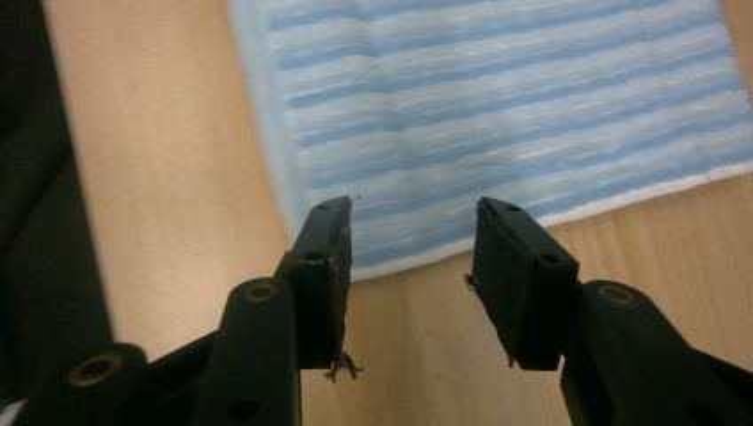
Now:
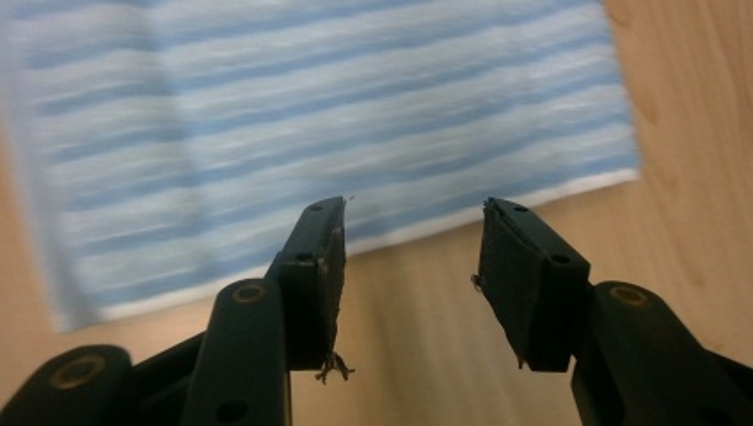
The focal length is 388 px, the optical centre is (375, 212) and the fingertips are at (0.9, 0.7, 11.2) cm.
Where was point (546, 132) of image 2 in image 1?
[687, 128]
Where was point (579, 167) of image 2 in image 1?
[719, 158]
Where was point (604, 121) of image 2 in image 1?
[735, 120]
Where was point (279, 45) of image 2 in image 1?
[471, 54]
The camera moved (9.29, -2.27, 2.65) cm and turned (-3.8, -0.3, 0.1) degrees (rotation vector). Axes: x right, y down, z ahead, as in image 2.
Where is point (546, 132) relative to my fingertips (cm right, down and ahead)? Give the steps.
Match in image 1: (687, 128)
Lens distortion: small
Without the rotation = (687, 128) rotated by (3.8, 0.3, -0.1) degrees = (696, 100)
Disparity in x = 696 − 546 = 150 px
Pixels from centre = 696 − 375 = 321 px
Depth = (focal length × move right − pixels from centre × move ahead) ÷ disparity = (388 × 9.29 − 321 × 2.65) ÷ 150 = (3604.52 − 850.65) ÷ 150 = 2753.87 ÷ 150 = 18.4 cm
Right of the camera = (x − centre x) × depth ÷ focal length = (546 − 375) × 18.4 ÷ 388 = 8.1 cm
Down from the camera = (y − centre y) × depth ÷ focal length = (132 − 212) × 18.4 ÷ 388 = -3.8 cm
Offset = (right, down, depth) − fingertips = (8.1, -3.8, 18.4) − (0.9, 0.7, 11.2) = (7.2, -4.5, 7.2) cm
Between the fingers? no
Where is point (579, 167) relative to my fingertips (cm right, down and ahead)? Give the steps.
Match in image 1: (719, 158)
Lens distortion: small
Without the rotation = (719, 158) rotated by (3.8, 0.3, -0.1) degrees = (727, 131)
Disparity in x = 727 − 579 = 148 px
Pixels from centre = 727 − 375 = 352 px
Depth = (focal length × move right − pixels from centre × move ahead) ÷ disparity = (388 × 9.29 − 352 × 2.65) ÷ 148 = (3604.52 − 932.8) ÷ 148 = 2671.72 ÷ 148 = 18.1 cm
Right of the camera = (x − centre x) × depth ÷ focal length = (579 − 375) × 18.1 ÷ 388 = 9.5 cm
Down from the camera = (y − centre y) × depth ÷ focal length = (167 − 212) × 18.1 ÷ 388 = -2.1 cm
Offset = (right, down, depth) − fingertips = (9.5, -2.1, 18.1) − (0.9, 0.7, 11.2) = (8.6, -2.8, 6.9) cm
Between the fingers? no
